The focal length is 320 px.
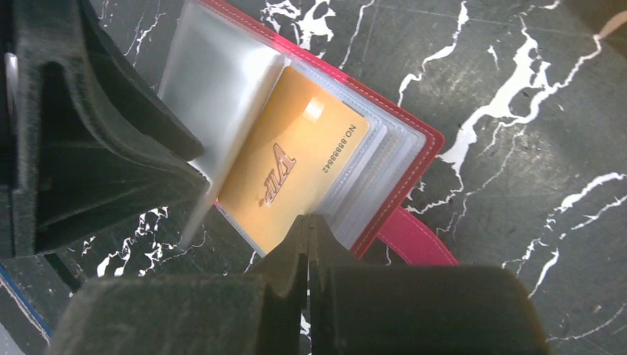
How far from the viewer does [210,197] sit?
0.611ft

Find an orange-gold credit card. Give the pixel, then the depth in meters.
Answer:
[296,166], 0.154 meters

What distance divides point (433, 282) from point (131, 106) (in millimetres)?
145

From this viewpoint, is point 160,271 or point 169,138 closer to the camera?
point 169,138

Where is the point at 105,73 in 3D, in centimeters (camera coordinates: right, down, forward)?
(-8.0, -4.1, 12.1)

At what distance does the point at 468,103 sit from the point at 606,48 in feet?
0.174

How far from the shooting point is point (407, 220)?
0.165 m

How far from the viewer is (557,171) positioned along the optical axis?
140mm

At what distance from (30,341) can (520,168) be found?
17.93 inches

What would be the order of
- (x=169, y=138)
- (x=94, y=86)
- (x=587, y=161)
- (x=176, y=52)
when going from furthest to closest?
(x=176, y=52), (x=169, y=138), (x=587, y=161), (x=94, y=86)

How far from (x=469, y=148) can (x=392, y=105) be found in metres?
0.042

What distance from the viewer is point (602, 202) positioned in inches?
5.36

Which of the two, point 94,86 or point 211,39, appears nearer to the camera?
point 94,86

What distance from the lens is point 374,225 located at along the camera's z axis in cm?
16.6

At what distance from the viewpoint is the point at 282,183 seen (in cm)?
15.9

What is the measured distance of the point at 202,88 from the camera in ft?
0.597

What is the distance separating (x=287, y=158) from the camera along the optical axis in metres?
0.156

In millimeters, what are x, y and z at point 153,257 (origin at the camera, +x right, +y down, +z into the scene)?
(-121, 58, 241)
